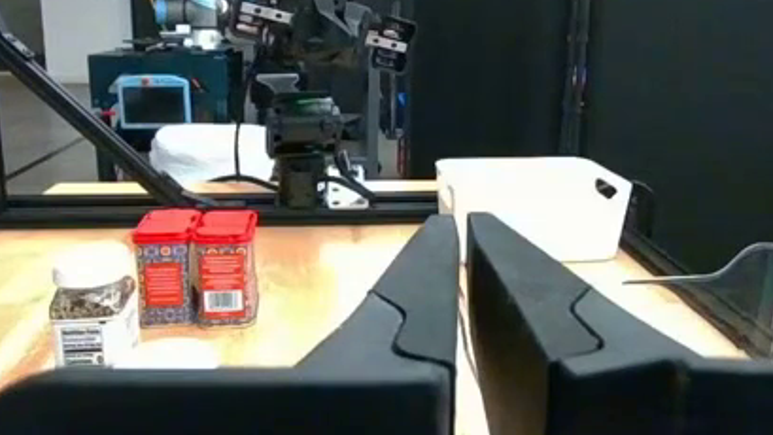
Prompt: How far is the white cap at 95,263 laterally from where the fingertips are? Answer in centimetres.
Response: left: 19.8

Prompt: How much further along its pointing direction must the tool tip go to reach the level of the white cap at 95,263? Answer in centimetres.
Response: 22.7

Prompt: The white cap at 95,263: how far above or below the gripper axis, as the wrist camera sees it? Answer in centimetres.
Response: down: 15.1

